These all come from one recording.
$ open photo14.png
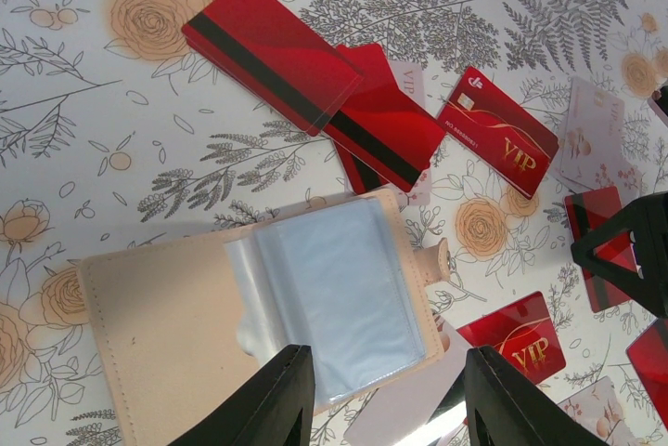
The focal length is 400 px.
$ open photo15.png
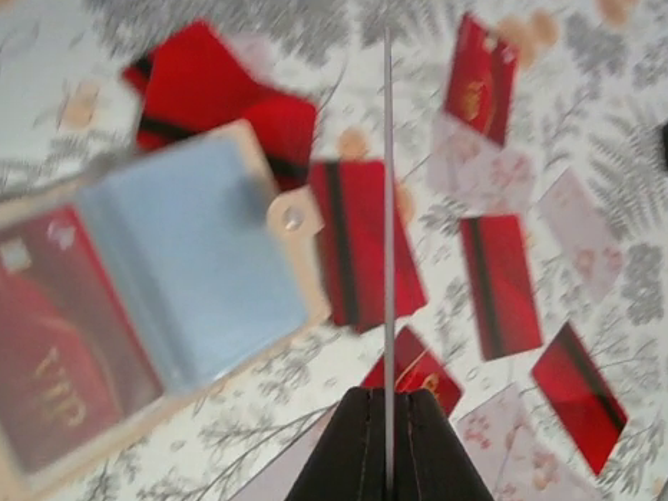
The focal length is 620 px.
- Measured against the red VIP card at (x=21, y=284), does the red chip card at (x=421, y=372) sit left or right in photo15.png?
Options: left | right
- right
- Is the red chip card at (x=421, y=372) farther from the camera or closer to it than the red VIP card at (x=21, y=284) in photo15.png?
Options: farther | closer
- farther
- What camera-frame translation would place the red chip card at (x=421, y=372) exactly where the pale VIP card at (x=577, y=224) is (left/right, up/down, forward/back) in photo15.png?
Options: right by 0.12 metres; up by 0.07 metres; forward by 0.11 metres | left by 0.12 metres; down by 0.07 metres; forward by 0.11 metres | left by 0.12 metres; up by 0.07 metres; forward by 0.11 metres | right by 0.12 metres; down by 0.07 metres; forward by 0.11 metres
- right by 0.12 metres; up by 0.07 metres; forward by 0.11 metres
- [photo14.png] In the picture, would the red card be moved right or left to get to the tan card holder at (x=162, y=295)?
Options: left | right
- left
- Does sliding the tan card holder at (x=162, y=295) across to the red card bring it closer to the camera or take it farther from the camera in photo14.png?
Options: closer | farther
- farther
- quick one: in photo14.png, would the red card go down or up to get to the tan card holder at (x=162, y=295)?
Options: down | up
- down
